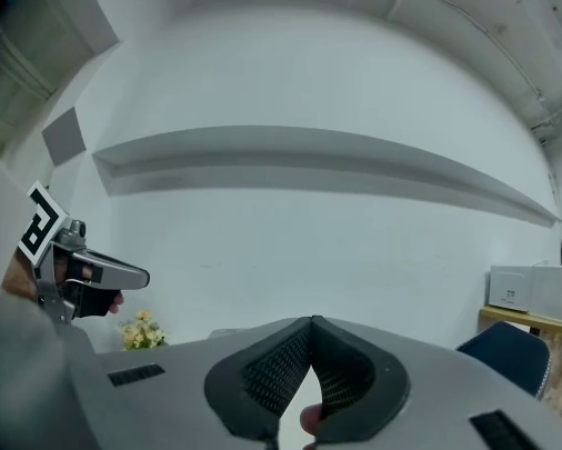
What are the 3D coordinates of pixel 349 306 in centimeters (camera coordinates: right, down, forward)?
(24.3, 29.9, 53.9)

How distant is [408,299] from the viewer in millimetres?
527

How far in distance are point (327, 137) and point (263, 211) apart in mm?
337

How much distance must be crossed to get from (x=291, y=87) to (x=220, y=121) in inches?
10.99

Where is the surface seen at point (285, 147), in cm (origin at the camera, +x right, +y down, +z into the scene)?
(1.3, -28.8, 59.9)

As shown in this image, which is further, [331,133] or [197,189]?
[197,189]

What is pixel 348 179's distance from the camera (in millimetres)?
619

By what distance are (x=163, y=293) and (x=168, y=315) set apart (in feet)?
0.272

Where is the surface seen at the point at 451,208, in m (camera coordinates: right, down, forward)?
(0.845, -0.101, 0.584)

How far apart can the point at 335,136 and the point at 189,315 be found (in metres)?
0.815

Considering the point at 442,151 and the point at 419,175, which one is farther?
the point at 419,175

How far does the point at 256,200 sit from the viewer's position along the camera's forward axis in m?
0.616

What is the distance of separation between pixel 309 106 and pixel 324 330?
2.052 feet

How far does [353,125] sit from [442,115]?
0.564 m

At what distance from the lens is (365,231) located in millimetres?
583

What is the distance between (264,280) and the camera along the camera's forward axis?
56.8cm

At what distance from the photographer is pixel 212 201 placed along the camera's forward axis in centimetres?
62.1

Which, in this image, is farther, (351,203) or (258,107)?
(351,203)

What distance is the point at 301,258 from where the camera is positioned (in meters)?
0.576

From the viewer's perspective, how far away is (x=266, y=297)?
55.9cm

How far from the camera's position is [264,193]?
24.35 inches
